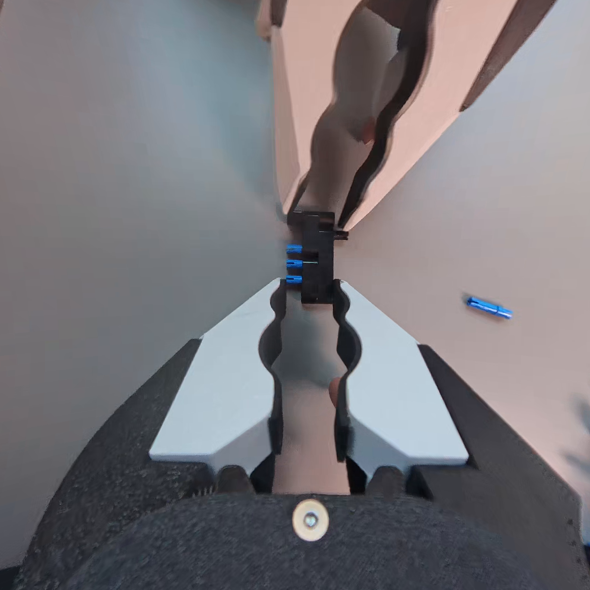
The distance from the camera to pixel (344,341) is 10.3 centimeters.
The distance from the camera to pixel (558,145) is 17.1 centimeters.
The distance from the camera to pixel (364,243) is 16.1 centimeters.
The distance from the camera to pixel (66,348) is 14.9 centimeters.
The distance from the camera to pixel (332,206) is 16.2 centimeters.
